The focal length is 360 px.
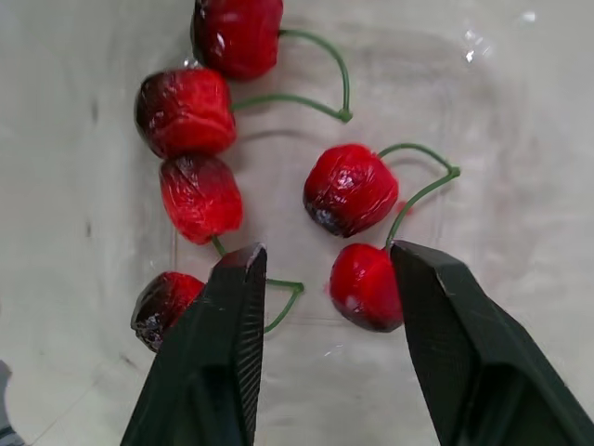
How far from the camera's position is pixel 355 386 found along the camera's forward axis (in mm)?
137

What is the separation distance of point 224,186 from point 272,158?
0.81 inches

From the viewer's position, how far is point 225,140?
5.08 inches

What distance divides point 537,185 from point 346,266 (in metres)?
0.08

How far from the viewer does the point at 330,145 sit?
13.4cm

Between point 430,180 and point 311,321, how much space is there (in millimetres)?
68

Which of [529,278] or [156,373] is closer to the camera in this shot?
[156,373]

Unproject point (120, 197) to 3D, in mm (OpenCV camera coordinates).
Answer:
(-64, -10, 132)

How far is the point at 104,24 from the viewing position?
12.5 cm

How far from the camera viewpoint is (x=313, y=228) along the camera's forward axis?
13.7cm

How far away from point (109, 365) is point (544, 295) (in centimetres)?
16.6

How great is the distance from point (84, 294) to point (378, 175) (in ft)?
0.38

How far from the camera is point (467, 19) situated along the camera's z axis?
0.428 ft

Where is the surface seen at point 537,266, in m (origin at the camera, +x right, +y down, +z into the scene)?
(0.091, 0.016, 0.137)

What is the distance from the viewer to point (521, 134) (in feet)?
0.44

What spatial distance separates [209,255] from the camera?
139 mm

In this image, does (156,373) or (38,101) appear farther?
(38,101)

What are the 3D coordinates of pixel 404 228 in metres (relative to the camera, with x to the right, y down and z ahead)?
(0.040, 0.001, 0.138)

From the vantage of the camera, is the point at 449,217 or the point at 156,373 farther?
the point at 449,217

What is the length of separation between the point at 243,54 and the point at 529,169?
0.11 metres

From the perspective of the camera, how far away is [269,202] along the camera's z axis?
0.13 metres
